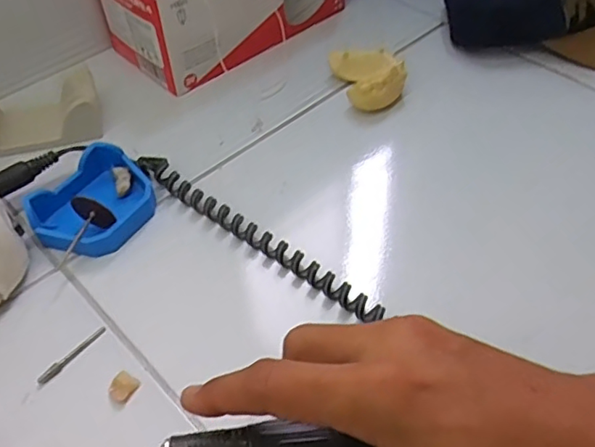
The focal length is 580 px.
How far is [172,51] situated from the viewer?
1.471 feet

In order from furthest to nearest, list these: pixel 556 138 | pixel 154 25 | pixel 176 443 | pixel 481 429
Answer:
pixel 556 138
pixel 154 25
pixel 176 443
pixel 481 429

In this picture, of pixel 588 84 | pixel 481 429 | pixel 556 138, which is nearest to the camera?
pixel 481 429

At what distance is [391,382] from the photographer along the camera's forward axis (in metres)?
0.20

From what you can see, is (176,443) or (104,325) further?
(104,325)

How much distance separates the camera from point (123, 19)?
467 mm

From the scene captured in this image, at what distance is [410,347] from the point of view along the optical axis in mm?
218

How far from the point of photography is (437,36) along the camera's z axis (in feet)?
1.71

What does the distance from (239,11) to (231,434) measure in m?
0.34

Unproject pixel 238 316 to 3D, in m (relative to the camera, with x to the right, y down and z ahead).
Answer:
(-0.035, 0.055, 0.345)

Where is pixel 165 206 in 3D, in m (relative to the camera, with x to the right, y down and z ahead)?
(-0.091, -0.012, 0.397)

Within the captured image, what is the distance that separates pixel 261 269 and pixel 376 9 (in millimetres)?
333

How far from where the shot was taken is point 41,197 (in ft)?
1.25

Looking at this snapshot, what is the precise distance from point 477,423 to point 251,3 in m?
0.38

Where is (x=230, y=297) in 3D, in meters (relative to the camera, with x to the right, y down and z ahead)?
(-0.041, 0.045, 0.351)

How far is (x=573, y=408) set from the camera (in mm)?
214

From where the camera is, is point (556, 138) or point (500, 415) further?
point (556, 138)

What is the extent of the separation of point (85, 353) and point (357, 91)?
0.890ft

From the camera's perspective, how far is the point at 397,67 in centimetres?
45.1

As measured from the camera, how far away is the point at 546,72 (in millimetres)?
500

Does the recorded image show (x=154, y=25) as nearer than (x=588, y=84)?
Yes

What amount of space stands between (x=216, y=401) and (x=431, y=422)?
8.8 centimetres

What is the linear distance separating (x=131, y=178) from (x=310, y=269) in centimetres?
14.8
